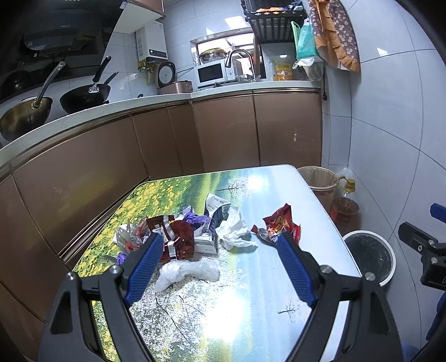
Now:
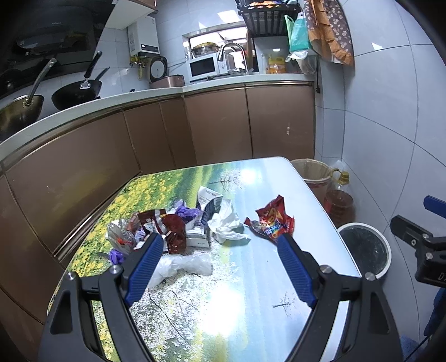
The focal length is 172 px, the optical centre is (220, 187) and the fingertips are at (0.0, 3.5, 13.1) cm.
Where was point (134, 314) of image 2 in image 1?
[140, 317]
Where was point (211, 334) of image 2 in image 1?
[216, 338]
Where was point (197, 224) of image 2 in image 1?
[205, 231]
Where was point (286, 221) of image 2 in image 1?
[293, 229]
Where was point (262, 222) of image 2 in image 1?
[269, 230]
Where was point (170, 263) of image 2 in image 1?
[178, 268]
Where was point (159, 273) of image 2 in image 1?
[166, 277]
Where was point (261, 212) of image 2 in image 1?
[269, 220]
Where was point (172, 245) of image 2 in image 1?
[180, 251]
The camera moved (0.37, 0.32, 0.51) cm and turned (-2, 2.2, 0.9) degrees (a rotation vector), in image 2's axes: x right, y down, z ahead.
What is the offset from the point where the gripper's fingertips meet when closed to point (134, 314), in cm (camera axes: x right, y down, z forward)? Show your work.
In image 1: (140, 317)
Lens distortion: too large to triangulate
Depth ≈ 17.9 cm
Right of the camera ≈ -12.9 cm
Down from the camera ≈ 19.0 cm
Offset = (right, down, depth) - fingertips = (-12.9, 19.0, 17.9) - (0.0, 3.5, 13.1) = (-12.9, 15.5, 4.8) cm
Between the fingers? no
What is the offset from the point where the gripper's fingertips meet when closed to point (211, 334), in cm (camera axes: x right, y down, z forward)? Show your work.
In image 1: (216, 338)
Lens distortion: too large to triangulate
Depth ≈ 15.4 cm
Right of the camera ≈ -1.1 cm
Down from the camera ≈ 18.2 cm
Offset = (right, down, depth) - fingertips = (-1.1, 18.2, 15.4) - (0.0, 3.5, 13.1) = (-1.1, 14.7, 2.3) cm
Between the fingers? no
